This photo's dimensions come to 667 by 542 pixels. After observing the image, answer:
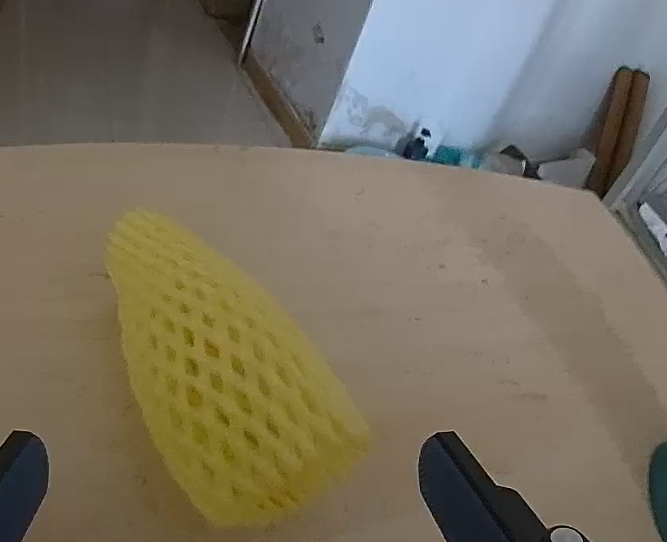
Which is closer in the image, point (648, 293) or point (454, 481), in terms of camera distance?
point (454, 481)

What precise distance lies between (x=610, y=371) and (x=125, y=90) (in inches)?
73.21

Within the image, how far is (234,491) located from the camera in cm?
11.8

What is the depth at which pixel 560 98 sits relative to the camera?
183.9 cm

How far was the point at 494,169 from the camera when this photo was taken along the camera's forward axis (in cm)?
178.9

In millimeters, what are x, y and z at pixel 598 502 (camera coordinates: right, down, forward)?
(147, 116, 211)

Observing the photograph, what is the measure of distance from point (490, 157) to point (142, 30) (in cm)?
174.4

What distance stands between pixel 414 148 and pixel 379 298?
5.039ft

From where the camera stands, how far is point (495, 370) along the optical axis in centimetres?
24.2

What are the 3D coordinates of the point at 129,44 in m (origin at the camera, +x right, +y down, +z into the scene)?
(-0.896, -1.076, 1.958)

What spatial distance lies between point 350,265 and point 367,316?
32 mm

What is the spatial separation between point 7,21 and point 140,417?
8.613 feet

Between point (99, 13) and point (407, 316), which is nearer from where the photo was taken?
point (407, 316)

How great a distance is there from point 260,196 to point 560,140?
2.185 meters

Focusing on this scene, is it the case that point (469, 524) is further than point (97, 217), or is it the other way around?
point (97, 217)

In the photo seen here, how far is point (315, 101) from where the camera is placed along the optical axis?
5.194ft

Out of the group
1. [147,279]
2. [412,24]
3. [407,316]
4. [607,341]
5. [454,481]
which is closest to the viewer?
[454,481]

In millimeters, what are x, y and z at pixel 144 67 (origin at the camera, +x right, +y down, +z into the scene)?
(-767, -888, 1846)

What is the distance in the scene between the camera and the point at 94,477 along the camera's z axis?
13.5 cm

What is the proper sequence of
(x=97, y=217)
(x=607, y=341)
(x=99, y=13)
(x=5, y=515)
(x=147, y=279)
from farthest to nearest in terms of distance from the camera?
(x=99, y=13)
(x=607, y=341)
(x=97, y=217)
(x=147, y=279)
(x=5, y=515)

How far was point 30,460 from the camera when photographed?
8.5cm

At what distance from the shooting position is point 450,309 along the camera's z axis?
0.850 ft

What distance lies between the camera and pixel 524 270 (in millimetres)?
322
